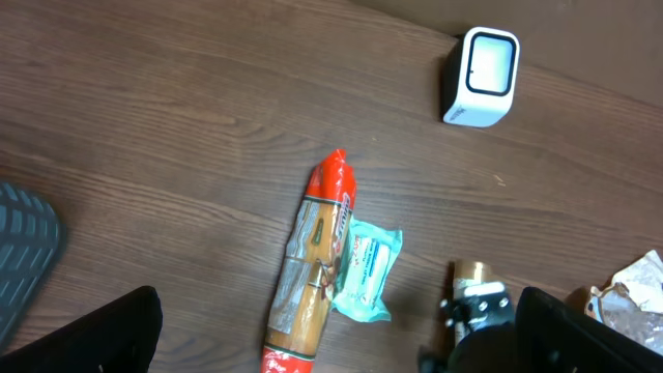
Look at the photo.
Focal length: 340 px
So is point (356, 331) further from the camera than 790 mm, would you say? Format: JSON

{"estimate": false}

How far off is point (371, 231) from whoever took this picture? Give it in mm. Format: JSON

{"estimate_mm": 452}

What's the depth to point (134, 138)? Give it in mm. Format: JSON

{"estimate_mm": 438}

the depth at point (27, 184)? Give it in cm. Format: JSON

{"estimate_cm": 40.4}

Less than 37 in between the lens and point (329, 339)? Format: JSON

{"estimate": true}

